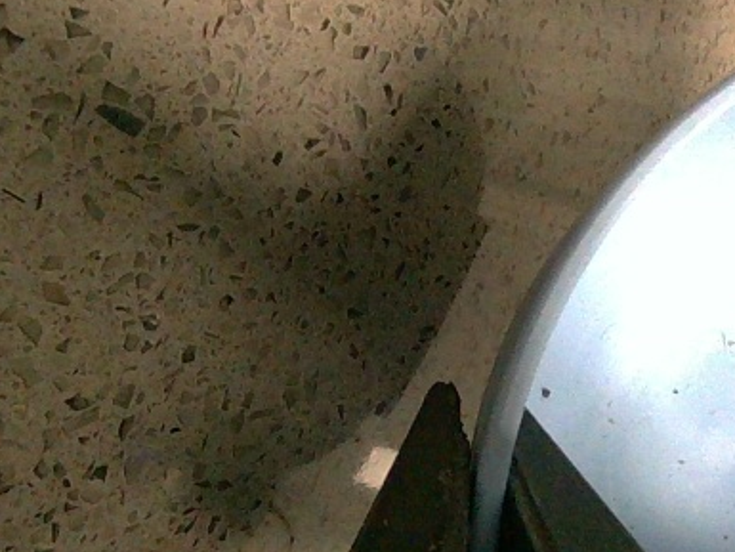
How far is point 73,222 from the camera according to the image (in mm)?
88

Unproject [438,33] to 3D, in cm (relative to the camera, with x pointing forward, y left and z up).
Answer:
(11.8, -1.1, 3.8)

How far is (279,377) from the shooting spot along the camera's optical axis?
11.3 centimetres

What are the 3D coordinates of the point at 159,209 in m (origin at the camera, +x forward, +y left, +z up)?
(0.095, 0.026, 0.008)

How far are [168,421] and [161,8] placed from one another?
52 millimetres

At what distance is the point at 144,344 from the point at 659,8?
126 millimetres

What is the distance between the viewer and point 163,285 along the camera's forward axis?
0.10 metres

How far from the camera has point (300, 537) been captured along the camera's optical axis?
0.12 metres

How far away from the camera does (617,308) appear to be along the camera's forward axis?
120 mm

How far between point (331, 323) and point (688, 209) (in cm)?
5.8

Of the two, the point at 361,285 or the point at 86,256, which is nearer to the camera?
the point at 86,256

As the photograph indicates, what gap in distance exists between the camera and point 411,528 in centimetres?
7.2

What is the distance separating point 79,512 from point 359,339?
0.157 ft

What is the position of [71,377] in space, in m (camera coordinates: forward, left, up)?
(0.092, 0.035, -0.012)

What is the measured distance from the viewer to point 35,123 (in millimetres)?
83

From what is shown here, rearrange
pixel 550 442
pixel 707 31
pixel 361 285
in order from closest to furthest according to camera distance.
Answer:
pixel 550 442
pixel 361 285
pixel 707 31

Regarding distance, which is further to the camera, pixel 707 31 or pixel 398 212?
pixel 707 31

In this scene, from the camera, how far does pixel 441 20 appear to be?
118 mm

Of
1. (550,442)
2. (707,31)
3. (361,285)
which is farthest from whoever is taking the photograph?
(707,31)

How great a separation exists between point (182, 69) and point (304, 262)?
3.3 centimetres

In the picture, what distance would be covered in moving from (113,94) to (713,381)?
108 millimetres

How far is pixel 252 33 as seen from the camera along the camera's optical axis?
0.318 ft

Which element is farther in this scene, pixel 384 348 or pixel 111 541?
pixel 384 348
